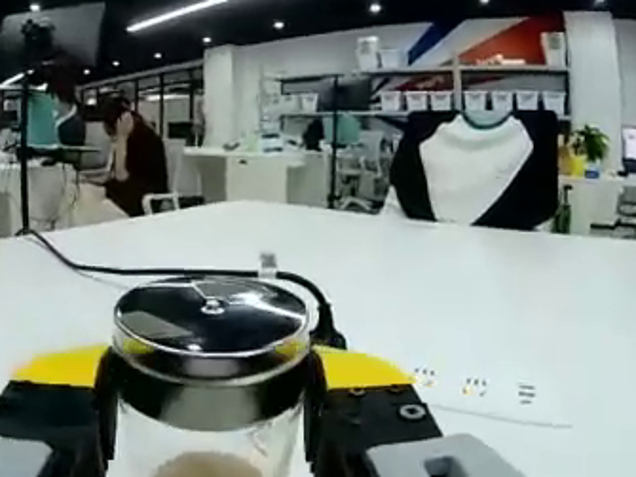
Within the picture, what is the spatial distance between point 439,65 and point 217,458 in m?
5.181

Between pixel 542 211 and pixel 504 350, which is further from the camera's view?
pixel 542 211

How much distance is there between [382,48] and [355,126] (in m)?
2.128

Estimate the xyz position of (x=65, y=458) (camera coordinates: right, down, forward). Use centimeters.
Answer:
(-4.0, 4.2, 5.3)

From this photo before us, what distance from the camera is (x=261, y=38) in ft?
17.540

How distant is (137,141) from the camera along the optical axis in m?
2.042

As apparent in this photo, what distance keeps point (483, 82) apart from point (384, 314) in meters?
4.769

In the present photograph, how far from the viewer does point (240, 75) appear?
5.494m

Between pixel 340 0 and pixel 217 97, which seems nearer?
pixel 340 0

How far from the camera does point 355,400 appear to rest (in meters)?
0.089

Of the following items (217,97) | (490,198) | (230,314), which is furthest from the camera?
(217,97)

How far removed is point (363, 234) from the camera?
73.7 centimetres

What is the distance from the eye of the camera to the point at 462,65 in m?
4.256

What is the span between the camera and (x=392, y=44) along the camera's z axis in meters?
5.013

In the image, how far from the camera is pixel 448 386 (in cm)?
27.3

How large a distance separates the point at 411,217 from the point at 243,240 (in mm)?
492

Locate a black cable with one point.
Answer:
[158,268]

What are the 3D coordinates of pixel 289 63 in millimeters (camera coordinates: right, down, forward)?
(-335, -2492, 5379)
